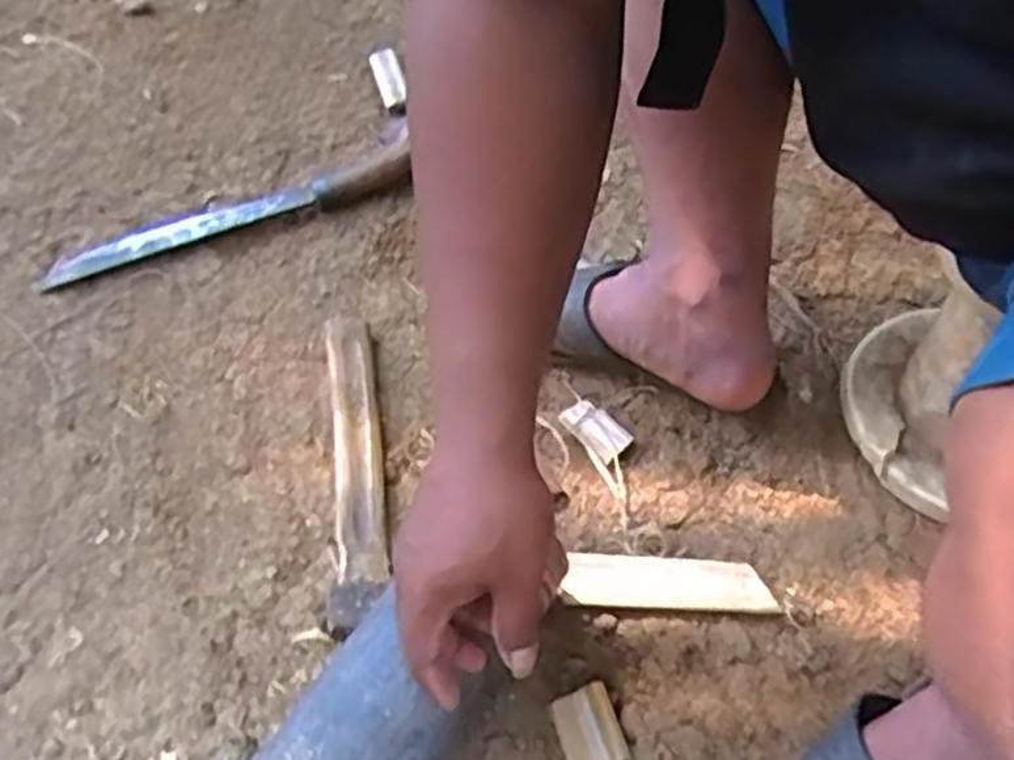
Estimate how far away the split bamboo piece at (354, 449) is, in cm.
68.4
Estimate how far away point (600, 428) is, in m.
0.688
